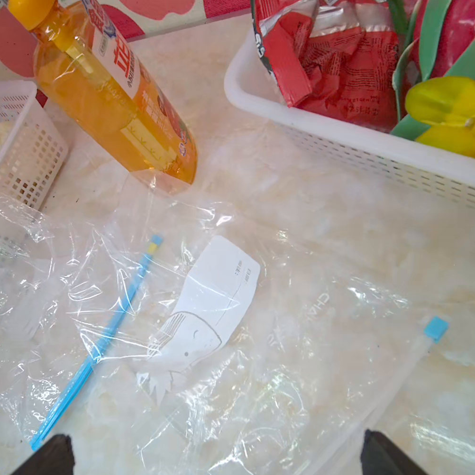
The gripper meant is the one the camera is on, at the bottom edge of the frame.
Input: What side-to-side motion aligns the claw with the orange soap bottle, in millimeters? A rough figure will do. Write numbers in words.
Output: One hundred ten millimetres to the left
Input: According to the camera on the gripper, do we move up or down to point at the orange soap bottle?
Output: Up
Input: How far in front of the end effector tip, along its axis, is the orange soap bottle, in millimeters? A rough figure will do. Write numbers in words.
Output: Two hundred fifty-nine millimetres
